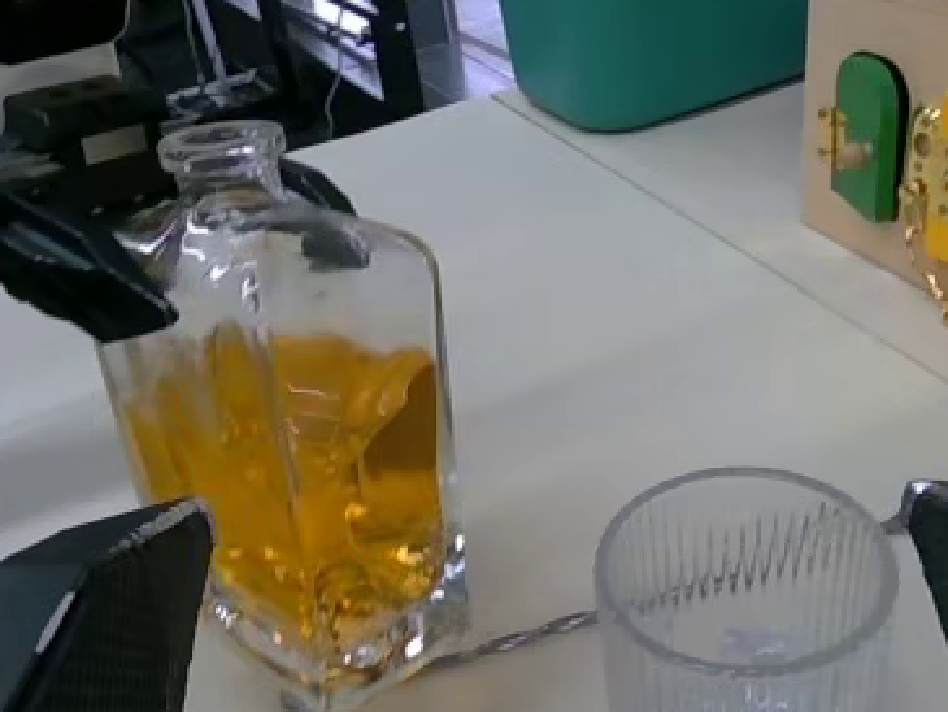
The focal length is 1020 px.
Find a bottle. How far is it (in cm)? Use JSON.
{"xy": [289, 406], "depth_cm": 24.2}
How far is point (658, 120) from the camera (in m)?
0.678
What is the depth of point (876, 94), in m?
0.452
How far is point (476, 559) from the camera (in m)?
0.376
